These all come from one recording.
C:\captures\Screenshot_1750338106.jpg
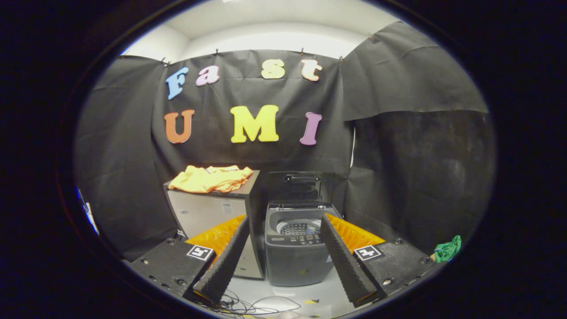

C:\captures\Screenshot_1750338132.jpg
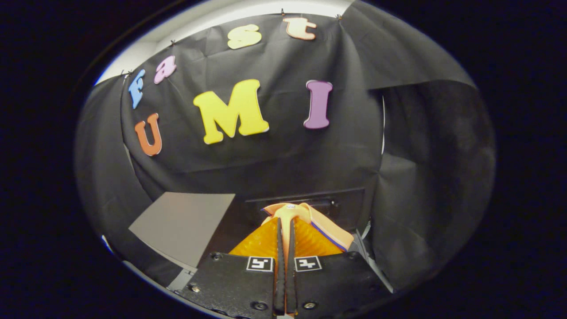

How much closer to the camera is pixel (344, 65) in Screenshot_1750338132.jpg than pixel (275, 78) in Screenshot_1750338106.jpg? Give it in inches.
16.0 in
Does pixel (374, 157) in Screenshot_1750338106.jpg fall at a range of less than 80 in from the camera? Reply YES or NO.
YES
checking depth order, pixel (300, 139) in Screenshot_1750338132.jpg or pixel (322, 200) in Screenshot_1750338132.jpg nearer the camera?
pixel (322, 200) in Screenshot_1750338132.jpg
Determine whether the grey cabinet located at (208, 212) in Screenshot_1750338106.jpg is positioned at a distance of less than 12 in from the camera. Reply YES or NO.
NO
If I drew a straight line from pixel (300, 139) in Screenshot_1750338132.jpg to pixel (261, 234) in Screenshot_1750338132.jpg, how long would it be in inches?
26.7 in
